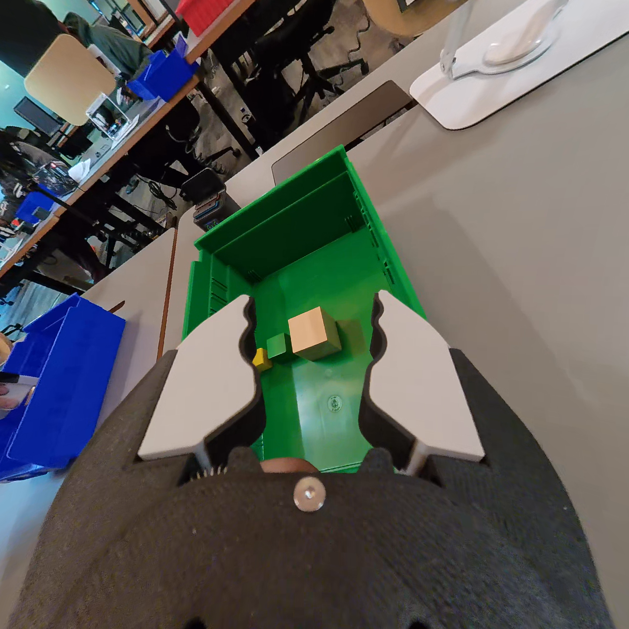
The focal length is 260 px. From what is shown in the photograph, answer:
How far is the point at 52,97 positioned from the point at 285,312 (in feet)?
6.194

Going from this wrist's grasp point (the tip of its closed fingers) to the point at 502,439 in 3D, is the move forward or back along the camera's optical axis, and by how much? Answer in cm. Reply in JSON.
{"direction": "back", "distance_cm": 8.2}

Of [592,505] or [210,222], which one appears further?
[210,222]

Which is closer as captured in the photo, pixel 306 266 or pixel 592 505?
pixel 592 505

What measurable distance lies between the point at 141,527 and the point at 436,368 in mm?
79

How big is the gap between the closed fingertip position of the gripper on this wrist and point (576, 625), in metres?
0.125

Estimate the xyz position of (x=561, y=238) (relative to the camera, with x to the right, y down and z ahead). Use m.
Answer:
(0.216, -0.066, 0.230)

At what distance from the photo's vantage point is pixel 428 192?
320 mm

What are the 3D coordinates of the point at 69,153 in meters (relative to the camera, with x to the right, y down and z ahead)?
(-3.230, -2.128, 3.481)

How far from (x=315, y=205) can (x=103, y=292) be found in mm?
697

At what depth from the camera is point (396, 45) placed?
5.984 ft

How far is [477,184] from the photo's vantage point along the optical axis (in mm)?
292

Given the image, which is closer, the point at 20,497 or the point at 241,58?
the point at 20,497

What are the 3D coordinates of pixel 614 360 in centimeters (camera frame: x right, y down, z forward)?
(20.9, 3.2, 18.3)

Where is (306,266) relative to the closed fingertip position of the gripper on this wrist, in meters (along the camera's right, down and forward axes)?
(-0.011, -0.056, 0.221)

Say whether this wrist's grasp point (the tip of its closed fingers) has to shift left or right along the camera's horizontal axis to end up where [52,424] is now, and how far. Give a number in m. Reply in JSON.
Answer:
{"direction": "left", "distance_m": 0.405}

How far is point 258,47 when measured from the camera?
1.539 m

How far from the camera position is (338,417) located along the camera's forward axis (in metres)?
0.257

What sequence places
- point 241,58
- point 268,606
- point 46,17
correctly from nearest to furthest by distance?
1. point 268,606
2. point 46,17
3. point 241,58

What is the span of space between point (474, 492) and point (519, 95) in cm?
44.0

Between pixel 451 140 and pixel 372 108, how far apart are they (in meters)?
0.185

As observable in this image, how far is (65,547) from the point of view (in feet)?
0.153

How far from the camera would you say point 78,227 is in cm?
185.7

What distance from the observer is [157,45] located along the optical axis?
2874 mm

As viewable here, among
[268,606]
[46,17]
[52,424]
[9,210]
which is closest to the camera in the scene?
[268,606]

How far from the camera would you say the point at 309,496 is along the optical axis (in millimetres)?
52

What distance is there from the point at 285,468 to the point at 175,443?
0.176 meters
